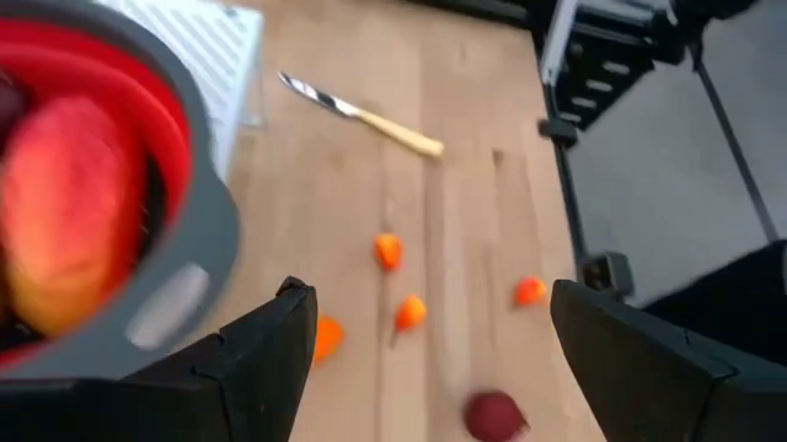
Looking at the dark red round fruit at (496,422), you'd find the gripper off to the left in this shot.
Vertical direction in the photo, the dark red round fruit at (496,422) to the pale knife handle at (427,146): up.
